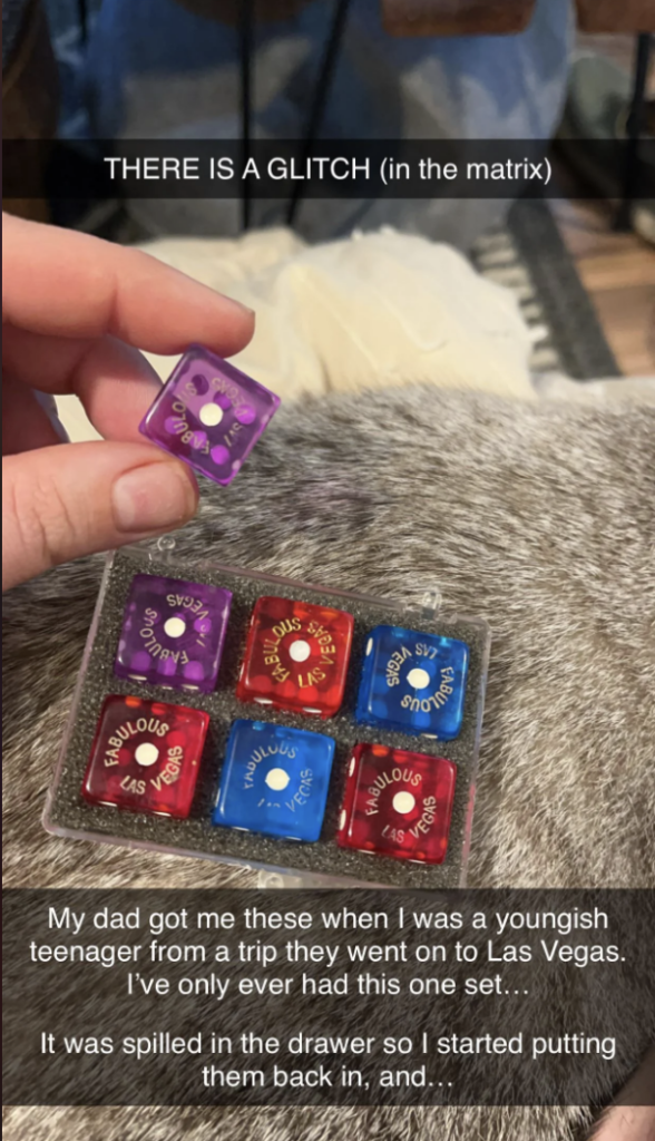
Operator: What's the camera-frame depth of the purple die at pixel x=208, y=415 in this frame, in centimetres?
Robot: 15.8 centimetres or so.
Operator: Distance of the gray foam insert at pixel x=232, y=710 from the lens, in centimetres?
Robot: 17.3 centimetres from the camera.
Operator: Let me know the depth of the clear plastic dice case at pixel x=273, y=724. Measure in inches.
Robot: The depth is 6.7 inches.
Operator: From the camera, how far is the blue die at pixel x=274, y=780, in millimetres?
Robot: About 166 millimetres.
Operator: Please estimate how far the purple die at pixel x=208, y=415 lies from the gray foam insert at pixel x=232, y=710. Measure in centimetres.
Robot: Roughly 4.6 centimetres.
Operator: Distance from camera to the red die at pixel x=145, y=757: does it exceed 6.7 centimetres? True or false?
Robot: True
